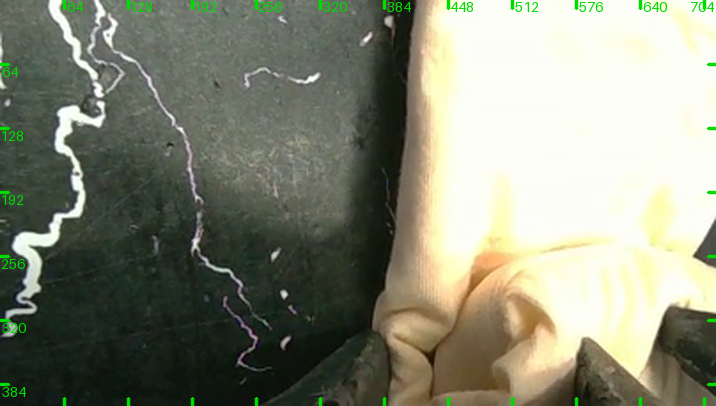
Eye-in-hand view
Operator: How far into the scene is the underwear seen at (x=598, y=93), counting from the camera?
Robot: 15.1 cm from the camera.
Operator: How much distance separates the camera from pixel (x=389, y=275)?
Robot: 14.5 cm from the camera.
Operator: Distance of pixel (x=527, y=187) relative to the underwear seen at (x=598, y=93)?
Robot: Looks like 2.5 cm.
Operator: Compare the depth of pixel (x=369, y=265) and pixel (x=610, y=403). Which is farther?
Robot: Looks like pixel (x=369, y=265).
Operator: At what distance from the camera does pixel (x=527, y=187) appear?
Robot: Close to 14.6 cm.
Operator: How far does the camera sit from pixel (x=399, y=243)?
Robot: Pixel (x=399, y=243) sits about 14.2 cm away.
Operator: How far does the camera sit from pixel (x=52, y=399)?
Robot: 12.1 cm.
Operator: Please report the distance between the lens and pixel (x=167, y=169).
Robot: Somewhere near 12.2 cm.
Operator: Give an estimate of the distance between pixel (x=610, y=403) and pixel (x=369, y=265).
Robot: Straight line: 5.8 cm.
